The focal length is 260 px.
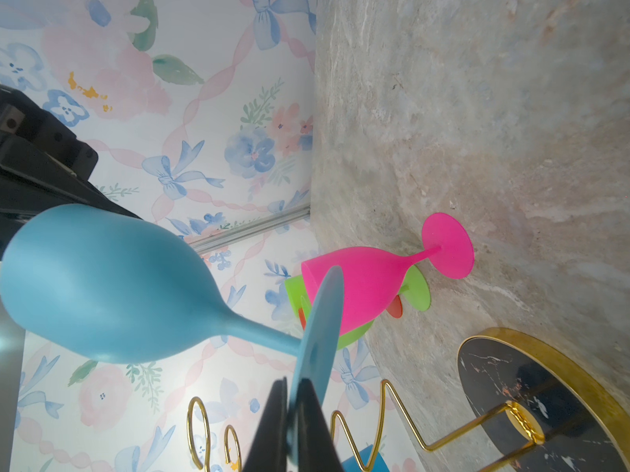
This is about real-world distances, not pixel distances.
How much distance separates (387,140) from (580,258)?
227 mm

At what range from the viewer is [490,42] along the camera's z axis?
21.1 centimetres

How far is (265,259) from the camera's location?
2.820 feet

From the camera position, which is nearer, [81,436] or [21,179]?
[21,179]

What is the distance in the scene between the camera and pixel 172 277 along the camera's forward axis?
0.121 m

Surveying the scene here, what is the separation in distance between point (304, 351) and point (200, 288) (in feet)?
0.215

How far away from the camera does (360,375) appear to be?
0.701m

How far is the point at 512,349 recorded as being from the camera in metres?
0.253

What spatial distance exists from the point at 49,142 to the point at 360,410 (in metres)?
0.741

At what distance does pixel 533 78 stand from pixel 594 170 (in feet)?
0.223

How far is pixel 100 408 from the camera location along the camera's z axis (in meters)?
0.640

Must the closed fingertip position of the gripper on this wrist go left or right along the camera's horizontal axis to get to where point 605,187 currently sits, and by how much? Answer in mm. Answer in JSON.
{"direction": "right", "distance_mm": 183}

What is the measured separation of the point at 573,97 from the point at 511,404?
253 millimetres

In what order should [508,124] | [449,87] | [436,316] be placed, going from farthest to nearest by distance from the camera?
[436,316], [449,87], [508,124]

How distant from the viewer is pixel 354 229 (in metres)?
0.561

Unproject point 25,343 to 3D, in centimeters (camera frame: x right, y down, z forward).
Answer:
(-85.2, 29.5, 70.0)

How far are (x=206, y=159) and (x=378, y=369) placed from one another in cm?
65.5

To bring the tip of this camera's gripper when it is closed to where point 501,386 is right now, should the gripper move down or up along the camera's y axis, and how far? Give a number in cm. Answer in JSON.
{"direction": "down", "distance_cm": 8.8}

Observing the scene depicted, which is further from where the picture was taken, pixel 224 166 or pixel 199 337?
pixel 224 166

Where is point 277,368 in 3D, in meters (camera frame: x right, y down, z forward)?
(-0.105, 0.337, 0.706)

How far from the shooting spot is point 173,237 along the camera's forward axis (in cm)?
13.9

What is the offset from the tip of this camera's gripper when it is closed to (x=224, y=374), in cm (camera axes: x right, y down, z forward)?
(-23.9, 30.1, 60.2)

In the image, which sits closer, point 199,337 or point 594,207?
point 199,337

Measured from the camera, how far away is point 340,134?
0.483 metres

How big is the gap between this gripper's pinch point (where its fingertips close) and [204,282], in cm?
6.9

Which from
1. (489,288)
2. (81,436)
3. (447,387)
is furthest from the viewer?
(81,436)

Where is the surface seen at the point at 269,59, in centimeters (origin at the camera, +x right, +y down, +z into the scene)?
(-9.1, -32.5, 52.1)
